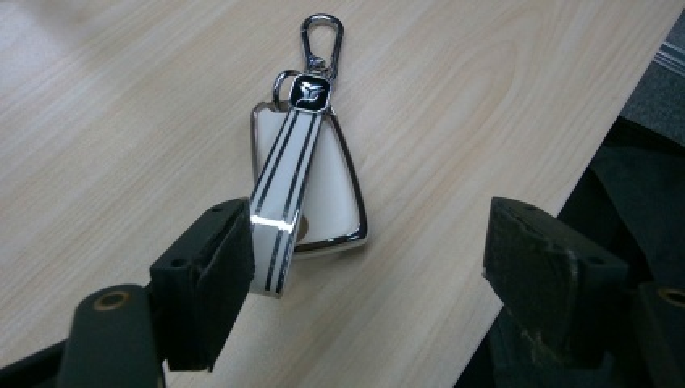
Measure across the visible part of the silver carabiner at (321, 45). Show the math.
Physical span ≈ 1.8 cm
Endpoints: (303, 43), (340, 49)
Span in the image = √((340 - 303)² + (49 - 43)²) = 37 px
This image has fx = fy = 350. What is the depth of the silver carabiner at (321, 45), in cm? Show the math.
Distance = focal length × physical span / span in the image = 350 × 1.8 / 37 = 17.0 cm
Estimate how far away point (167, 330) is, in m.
0.065
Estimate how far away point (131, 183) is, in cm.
14.7
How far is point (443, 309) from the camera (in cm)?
13.3
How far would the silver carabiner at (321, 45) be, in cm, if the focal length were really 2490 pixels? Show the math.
Distance = focal length × physical span / span in the image = 2490 × 1.8 / 37 = 121.1 cm
